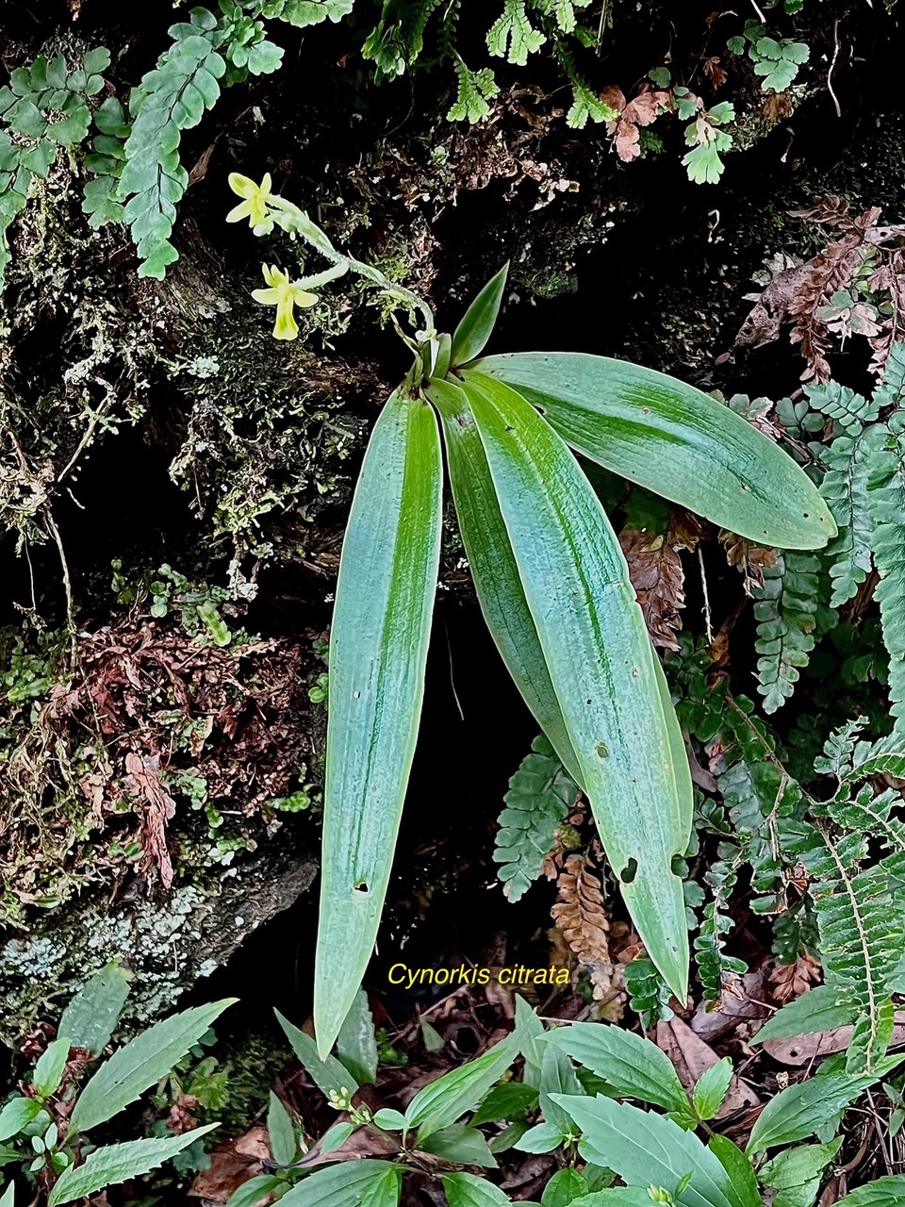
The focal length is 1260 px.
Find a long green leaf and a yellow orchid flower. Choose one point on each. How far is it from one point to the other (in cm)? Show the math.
Long green leaf: pixel (377, 692), depth ≈ 31.7 cm
Yellow orchid flower: pixel (284, 301), depth ≈ 30.8 cm
Offset in the image plane ≈ 9.9 cm
Depth offset = 31.7 - 30.8 = 0.9 cm
Distance = sqrt(offset in the image plane^2 + depth offset^2) = sqrt(9.9^2 + 0.9^2) = 9.9 cm
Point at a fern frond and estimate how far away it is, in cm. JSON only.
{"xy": [164, 134], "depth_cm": 32.9}
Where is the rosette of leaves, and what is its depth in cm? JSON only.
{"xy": [530, 607], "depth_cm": 31.9}
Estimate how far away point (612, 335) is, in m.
0.447
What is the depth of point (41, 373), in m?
0.397
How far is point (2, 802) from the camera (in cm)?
41.9
